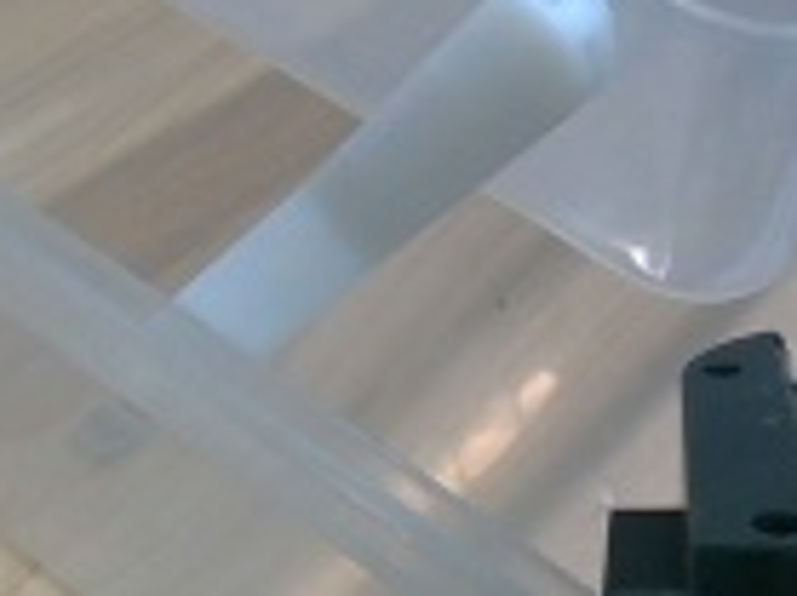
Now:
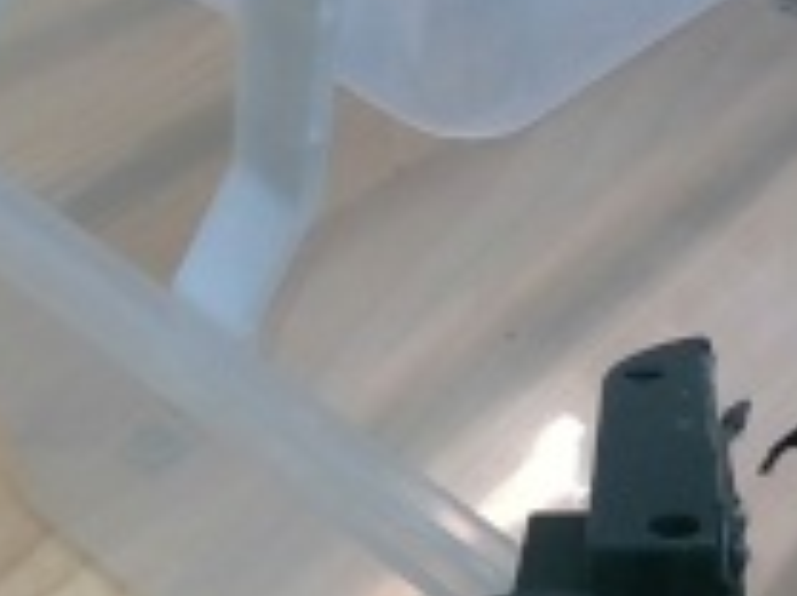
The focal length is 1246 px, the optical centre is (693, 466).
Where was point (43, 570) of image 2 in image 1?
out of view
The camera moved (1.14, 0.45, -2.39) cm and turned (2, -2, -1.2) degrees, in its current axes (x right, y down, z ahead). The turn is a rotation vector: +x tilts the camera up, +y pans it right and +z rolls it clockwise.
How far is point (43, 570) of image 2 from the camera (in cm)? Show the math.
In image 1: out of view, so can't triangulate
Depth by eye ≈ 23.6 cm
